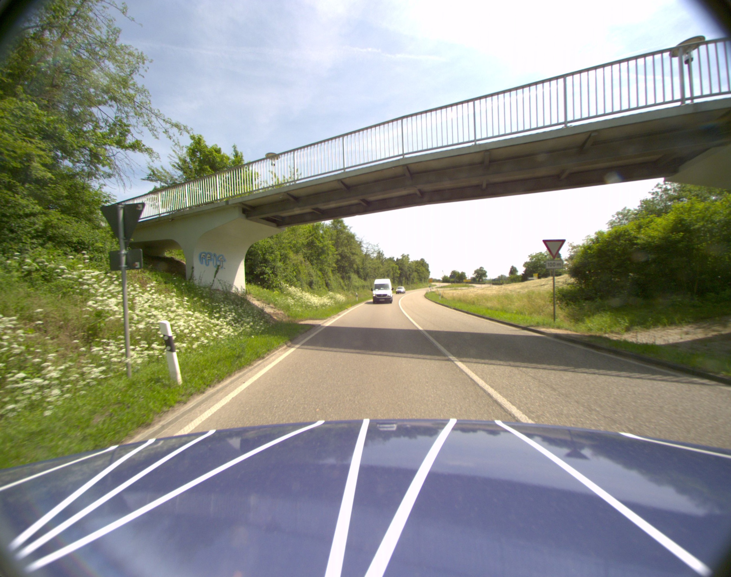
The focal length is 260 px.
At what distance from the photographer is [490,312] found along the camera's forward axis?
15.3 m

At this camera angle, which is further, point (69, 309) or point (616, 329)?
point (616, 329)

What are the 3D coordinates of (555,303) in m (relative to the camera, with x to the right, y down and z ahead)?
(9.32, 0.60, 12.69)

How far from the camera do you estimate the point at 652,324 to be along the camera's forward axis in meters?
8.43

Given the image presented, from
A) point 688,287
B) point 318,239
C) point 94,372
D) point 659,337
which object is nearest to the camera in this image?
point 94,372

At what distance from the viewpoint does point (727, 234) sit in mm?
8376

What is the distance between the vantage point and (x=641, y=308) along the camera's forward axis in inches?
380

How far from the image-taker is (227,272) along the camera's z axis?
44.2 ft

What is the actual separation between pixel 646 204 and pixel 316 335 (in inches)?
1711

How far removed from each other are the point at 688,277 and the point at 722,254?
1.20 meters

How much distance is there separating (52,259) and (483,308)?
1957 cm

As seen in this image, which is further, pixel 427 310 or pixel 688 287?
pixel 427 310

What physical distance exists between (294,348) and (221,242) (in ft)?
27.2

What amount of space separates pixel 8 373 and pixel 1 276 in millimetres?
3515

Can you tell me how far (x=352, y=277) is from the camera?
44044mm

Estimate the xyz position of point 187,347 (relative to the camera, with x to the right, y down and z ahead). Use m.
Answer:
(-3.92, 1.23, 5.59)

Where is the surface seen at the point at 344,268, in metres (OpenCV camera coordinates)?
(-3.73, -3.83, 42.12)

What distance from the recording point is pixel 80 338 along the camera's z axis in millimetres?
5131

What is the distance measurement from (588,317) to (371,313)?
1097cm

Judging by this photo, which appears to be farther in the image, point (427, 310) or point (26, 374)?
point (427, 310)

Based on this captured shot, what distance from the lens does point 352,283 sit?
44.1 metres

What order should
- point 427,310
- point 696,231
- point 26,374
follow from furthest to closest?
point 427,310, point 696,231, point 26,374

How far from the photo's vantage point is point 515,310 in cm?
1437
